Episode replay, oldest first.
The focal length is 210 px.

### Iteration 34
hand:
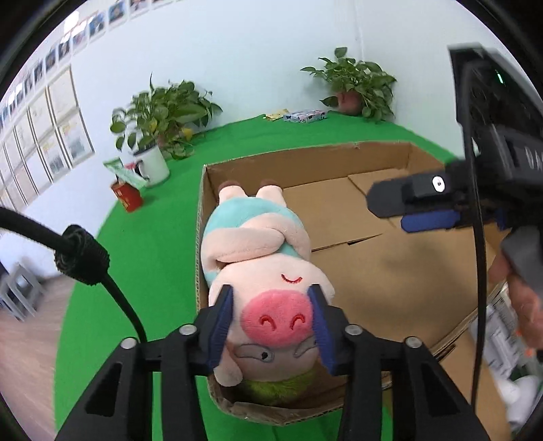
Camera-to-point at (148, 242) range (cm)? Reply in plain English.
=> The distance from the camera to the point at (148, 242) is 34.1 cm.
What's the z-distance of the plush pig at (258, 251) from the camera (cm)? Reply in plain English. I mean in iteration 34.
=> Along the camera's viewing axis, the plush pig at (258, 251) is 14.9 cm out.
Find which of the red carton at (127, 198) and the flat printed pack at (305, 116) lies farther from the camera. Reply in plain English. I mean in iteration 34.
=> Comparing how far the red carton at (127, 198) and the flat printed pack at (305, 116) are from the camera, the farther is the flat printed pack.

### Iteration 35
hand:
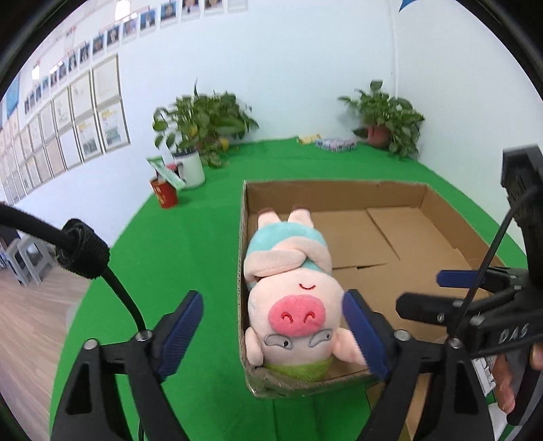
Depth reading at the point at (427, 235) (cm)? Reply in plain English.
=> Along the camera's viewing axis, the point at (427, 235) is 36.2 cm out.
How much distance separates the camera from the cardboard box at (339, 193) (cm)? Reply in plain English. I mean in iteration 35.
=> The range from the camera to the cardboard box at (339, 193) is 42.9 cm.
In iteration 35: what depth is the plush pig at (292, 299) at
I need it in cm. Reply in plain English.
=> The estimated depth of the plush pig at (292, 299) from the camera is 16.3 cm.
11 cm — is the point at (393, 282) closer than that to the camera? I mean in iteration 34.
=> no
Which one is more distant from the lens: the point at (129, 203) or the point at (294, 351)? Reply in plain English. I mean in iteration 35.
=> Between the point at (129, 203) and the point at (294, 351), the object deeper in the scene is the point at (129, 203).
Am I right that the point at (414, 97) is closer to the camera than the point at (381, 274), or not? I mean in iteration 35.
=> no
